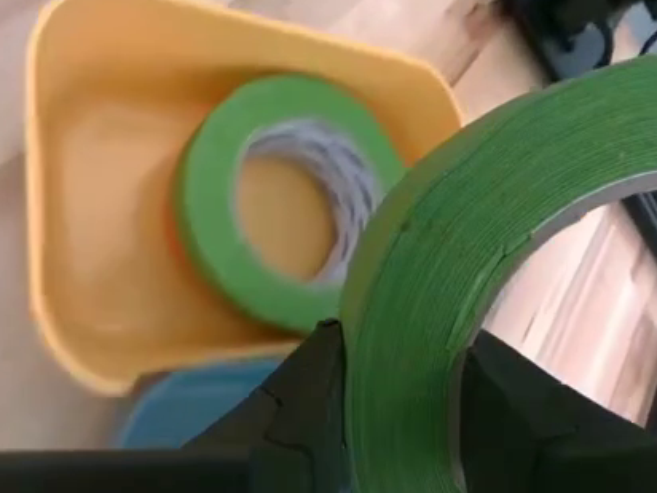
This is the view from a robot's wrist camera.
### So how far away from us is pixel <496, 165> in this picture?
About 8.3 centimetres.

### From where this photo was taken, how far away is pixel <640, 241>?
About 53.6 centimetres.

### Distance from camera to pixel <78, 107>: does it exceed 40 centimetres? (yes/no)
No.

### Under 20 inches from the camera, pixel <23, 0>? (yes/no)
Yes.

